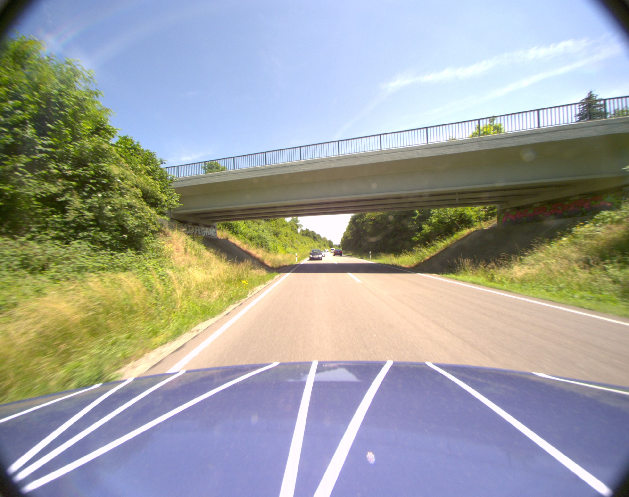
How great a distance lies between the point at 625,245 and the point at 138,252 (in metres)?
19.5

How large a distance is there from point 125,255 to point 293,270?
400 inches

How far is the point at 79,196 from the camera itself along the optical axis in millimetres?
7936

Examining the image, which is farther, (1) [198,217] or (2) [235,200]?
(1) [198,217]

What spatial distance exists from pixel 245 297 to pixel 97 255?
5.64 m

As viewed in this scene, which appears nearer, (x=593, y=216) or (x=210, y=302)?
(x=210, y=302)

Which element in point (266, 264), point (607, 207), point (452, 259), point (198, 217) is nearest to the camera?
point (607, 207)

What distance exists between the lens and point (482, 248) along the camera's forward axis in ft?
52.9

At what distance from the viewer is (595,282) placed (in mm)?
6307

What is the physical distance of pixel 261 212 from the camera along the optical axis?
18.8 metres

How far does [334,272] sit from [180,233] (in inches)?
466

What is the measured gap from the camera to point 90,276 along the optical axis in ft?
23.4

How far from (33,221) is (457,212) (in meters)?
27.9

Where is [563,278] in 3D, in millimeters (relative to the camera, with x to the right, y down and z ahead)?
(8374, 926, 7465)

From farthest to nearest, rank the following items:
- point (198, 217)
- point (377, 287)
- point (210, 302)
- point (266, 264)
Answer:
point (266, 264) > point (198, 217) > point (377, 287) > point (210, 302)

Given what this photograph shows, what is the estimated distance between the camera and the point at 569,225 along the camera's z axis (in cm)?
1197

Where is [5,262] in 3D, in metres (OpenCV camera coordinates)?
(-7.96, 0.29, 5.68)

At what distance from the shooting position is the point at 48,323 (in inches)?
123

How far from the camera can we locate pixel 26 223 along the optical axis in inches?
278

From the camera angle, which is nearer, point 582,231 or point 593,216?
point 582,231

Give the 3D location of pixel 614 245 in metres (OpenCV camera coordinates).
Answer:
(11.22, -0.20, 8.28)

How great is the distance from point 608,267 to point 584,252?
193 centimetres

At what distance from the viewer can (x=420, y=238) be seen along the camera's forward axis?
25.8 m
